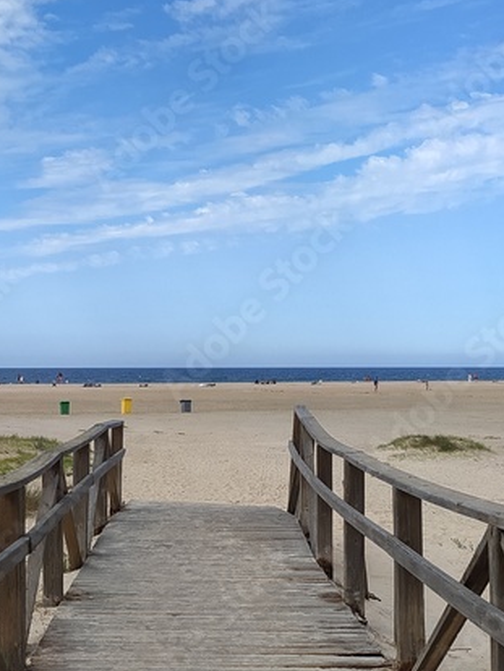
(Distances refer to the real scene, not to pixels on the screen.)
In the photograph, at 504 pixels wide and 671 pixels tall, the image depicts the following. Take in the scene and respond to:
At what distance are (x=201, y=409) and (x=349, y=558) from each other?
1220 inches

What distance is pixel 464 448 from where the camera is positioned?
68.2ft

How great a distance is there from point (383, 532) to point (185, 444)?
1779 centimetres

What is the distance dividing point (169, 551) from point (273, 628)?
277cm

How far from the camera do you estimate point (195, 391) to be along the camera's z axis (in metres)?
55.1

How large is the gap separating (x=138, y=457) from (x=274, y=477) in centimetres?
406

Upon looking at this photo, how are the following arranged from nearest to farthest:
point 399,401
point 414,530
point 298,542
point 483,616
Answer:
1. point 483,616
2. point 414,530
3. point 298,542
4. point 399,401

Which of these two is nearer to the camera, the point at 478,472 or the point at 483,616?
the point at 483,616

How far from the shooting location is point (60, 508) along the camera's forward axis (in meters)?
6.29

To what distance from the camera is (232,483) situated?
1625cm

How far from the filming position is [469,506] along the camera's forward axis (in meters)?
4.00

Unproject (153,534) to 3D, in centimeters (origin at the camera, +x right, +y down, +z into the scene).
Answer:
(-100, 202, 974)

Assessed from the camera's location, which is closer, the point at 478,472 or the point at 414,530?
the point at 414,530

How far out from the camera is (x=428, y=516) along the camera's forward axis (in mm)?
12837

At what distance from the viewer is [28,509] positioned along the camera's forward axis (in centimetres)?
1242

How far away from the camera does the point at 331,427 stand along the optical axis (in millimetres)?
27498

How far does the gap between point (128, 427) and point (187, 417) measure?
15.3 ft

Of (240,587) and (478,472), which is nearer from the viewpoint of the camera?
(240,587)

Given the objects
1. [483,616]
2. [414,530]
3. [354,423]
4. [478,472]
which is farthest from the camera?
[354,423]

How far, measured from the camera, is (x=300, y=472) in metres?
9.77

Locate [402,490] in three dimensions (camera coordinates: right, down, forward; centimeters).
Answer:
(75, 80, 509)

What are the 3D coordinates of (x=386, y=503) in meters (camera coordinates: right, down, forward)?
(1.74, 2.25, 13.12)

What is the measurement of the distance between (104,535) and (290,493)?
2.53 m
